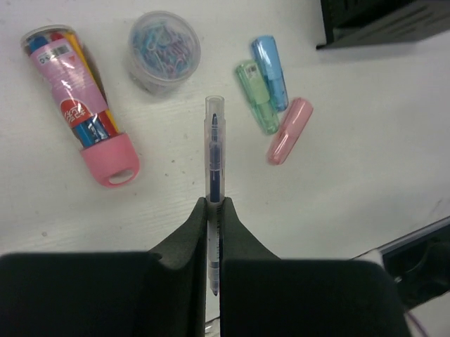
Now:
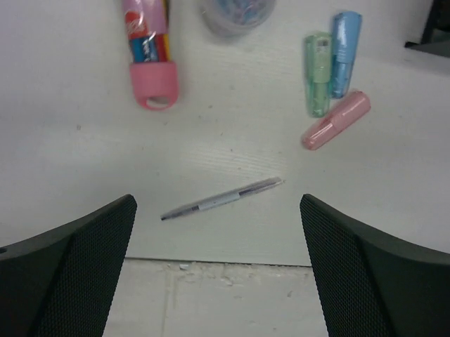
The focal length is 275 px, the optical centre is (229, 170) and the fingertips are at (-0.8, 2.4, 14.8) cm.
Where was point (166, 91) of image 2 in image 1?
[126, 163]
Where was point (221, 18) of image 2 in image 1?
[155, 78]
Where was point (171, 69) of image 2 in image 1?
[125, 141]
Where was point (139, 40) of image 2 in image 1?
[83, 124]
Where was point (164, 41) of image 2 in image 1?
[108, 117]
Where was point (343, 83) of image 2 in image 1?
[282, 96]
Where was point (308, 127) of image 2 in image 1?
[269, 145]
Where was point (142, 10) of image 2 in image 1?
[76, 96]
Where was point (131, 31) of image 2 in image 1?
[71, 119]
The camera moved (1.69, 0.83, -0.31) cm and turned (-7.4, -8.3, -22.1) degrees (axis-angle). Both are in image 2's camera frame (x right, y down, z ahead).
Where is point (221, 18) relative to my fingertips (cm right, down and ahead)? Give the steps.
Match in image 1: (155, 78)
Lens distortion: small
With the camera's turn undone = (155, 78) rotated by (7.4, 8.3, 22.1) degrees = (241, 25)
Parallax in x = 241 - 221 = 20 px
Pixels from centre = 241 - 229 = 12 px
Depth = (focal length · move right - pixels from centre · move ahead) / parallax = (275 · 1.69 - 12 · (-0.31)) / 20 = (464.75 - (-3.72)) / 20 = 468.47 / 20 = 23.4 cm
Right of the camera ≈ -0.7 cm
Down from the camera ≈ -13.1 cm
Offset = (right, down, depth) - fingertips = (-0.7, -13.1, 23.4) - (-0.8, 2.4, 14.8) = (0.1, -15.5, 8.6) cm
Would the fingertips close on that exact spot? no
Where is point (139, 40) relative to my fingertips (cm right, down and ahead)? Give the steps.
Match in image 1: (83, 124)
Lens distortion: small
With the camera's turn undone = (83, 124) rotated by (7.4, 8.3, 22.1) degrees = (159, 47)
Parallax in x = 159 - 139 = 20 px
Pixels from centre = 159 - 229 = -70 px
Depth = (focal length · move right - pixels from centre · move ahead) / parallax = (275 · 1.69 - (-70) · (-0.31)) / 20 = (464.75 - 21.7) / 20 = 443.05 / 20 = 22.2 cm
Right of the camera ≈ -7.3 cm
Down from the camera ≈ -10.6 cm
Offset = (right, down, depth) - fingertips = (-7.3, -10.6, 22.2) - (-0.8, 2.4, 14.8) = (-6.5, -13.0, 7.4) cm
Would the fingertips close on that exact spot? no
